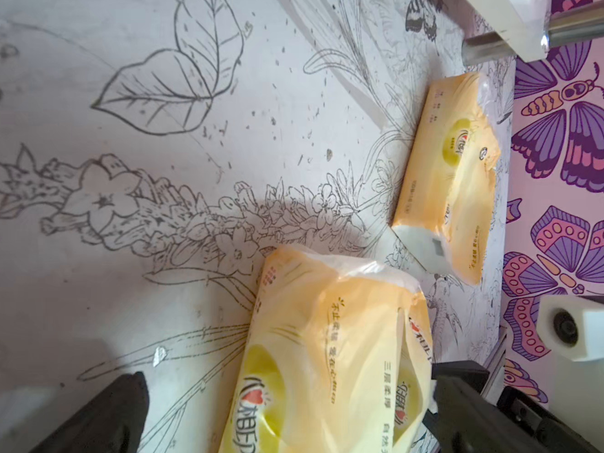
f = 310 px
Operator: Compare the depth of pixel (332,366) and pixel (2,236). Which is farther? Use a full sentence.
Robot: Ranking pixel (332,366) and pixel (2,236) by depth, the farther comes out as pixel (332,366).
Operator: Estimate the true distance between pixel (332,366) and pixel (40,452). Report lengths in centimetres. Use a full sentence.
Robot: The Euclidean distance from pixel (332,366) to pixel (40,452) measures 7.8 centimetres.
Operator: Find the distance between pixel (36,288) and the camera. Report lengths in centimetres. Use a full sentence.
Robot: From where the picture was taken, pixel (36,288) is about 8.0 centimetres away.
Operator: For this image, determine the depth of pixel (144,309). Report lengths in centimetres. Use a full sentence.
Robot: The scene depth at pixel (144,309) is 10.1 centimetres.
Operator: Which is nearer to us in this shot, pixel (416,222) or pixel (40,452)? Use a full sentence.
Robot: Looking at pixel (416,222) and pixel (40,452), what sits nearer the lens is pixel (40,452).
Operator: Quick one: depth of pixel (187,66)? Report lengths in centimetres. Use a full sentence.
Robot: Pixel (187,66) lies at roughly 10.4 centimetres from the camera.
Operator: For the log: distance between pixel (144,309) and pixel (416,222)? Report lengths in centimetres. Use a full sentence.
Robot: The real-world distance between pixel (144,309) and pixel (416,222) is approximately 16.9 centimetres.
